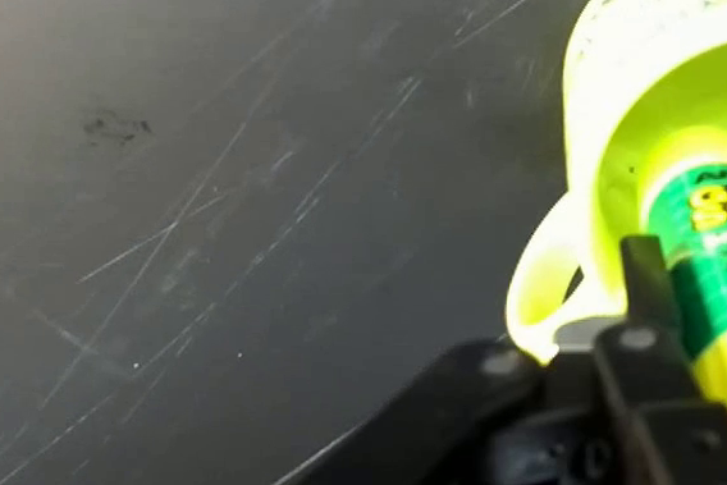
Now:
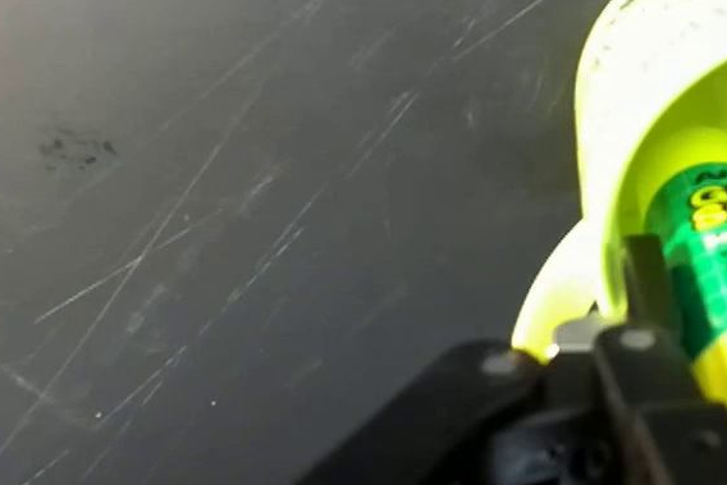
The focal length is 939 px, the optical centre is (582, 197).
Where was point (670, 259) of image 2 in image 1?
moved
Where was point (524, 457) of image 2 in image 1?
on the gripper
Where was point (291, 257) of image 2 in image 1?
[308, 224]
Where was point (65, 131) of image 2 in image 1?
[106, 111]
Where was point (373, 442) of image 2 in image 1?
on the gripper
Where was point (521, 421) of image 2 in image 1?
on the gripper
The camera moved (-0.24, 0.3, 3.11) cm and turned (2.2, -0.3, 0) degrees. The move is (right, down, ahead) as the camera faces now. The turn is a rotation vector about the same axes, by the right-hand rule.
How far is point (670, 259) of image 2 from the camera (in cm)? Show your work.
Same point in image 1: it moved, so can't triangulate
Estimated depth ~ 17.3 cm
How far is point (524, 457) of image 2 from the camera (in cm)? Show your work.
Same point in image 1: it moves with the camera, so can't triangulate
Estimated depth ~ 11.7 cm
